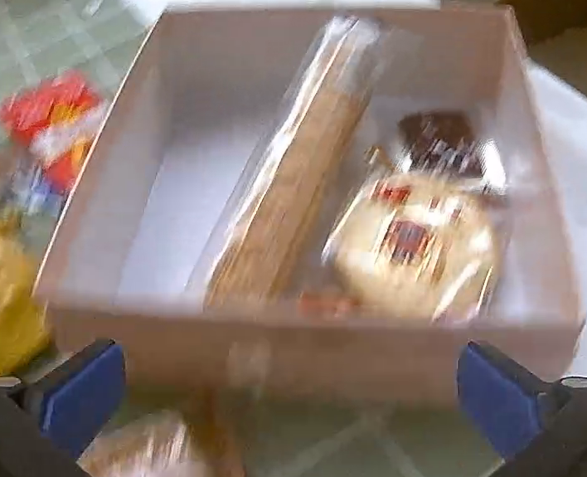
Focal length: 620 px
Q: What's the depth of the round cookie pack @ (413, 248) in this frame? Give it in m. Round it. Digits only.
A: 0.27
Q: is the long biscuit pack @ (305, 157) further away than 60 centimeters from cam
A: No
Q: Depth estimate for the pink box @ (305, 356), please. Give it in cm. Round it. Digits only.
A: 22
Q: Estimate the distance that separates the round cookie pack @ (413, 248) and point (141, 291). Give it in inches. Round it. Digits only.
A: 5
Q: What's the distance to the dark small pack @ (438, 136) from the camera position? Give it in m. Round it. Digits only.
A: 0.34
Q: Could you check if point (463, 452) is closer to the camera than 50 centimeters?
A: Yes
